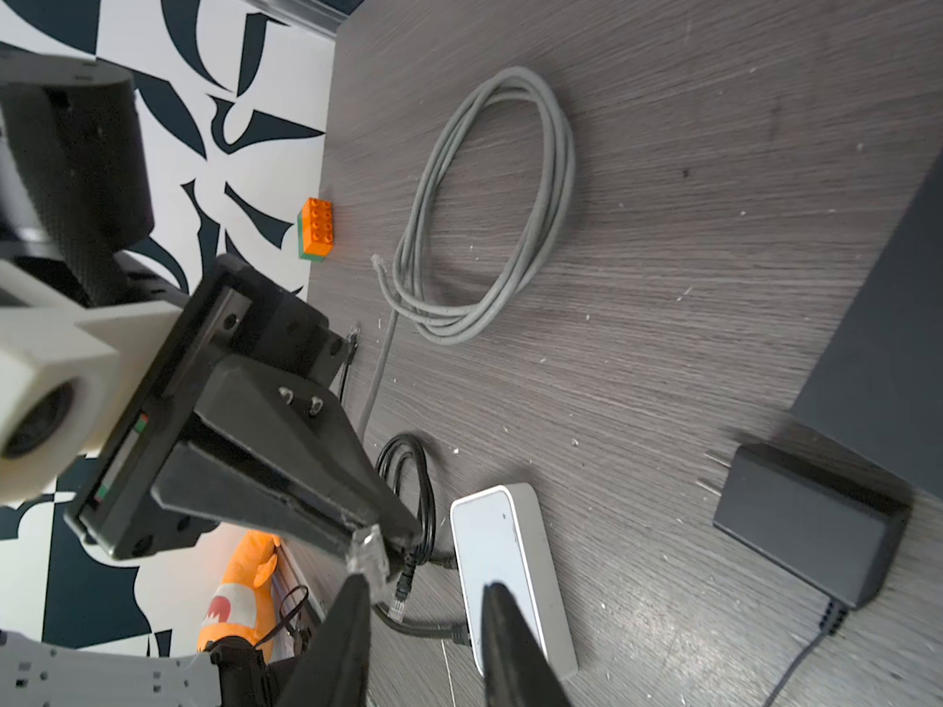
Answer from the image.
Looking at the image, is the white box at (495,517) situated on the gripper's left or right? Right.
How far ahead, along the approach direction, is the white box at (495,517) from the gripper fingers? 0.167 metres.
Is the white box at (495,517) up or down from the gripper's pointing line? Down.
